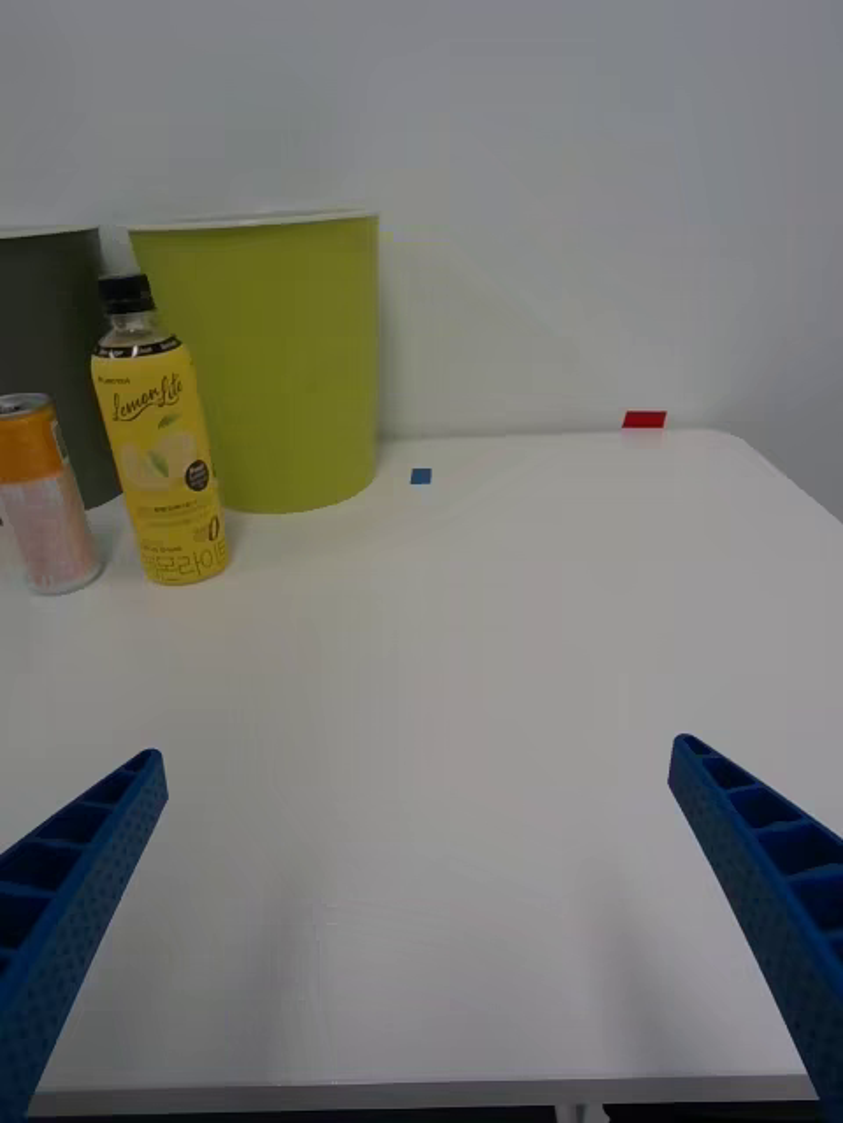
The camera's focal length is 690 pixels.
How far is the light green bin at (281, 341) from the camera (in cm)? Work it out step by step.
Actual size ≈ 23.3 cm
Edge pixels: (253, 219), (262, 512)
Size in pixels = √((262 - 253)² + (512 - 219)²) = 293 px
Depth = focal length × actual size / size in pixels = 690 × 23.3 / 293 = 54.9 cm
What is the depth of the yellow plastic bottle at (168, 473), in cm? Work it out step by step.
Actual size ≈ 20.4 cm
Edge pixels: (119, 278), (195, 581)
Size in pixels = √((195 - 119)² + (581 - 278)²) = 312 px
Depth = focal length × actual size / size in pixels = 690 × 20.4 / 312 = 45.1 cm
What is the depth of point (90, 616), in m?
0.465
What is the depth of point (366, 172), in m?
0.620
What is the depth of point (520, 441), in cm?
73.4
